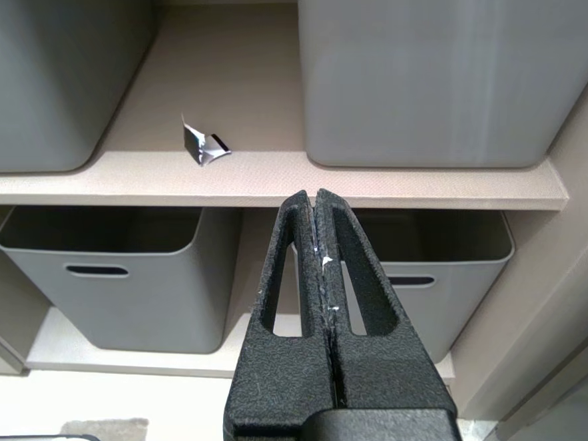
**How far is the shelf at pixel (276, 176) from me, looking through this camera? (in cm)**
42.6 centimetres

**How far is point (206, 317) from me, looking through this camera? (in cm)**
63.4 centimetres

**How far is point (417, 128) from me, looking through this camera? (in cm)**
38.4 centimetres

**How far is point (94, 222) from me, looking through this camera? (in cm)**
70.8 centimetres

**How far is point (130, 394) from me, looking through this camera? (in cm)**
72.1 centimetres

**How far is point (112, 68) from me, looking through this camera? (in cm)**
47.8 centimetres

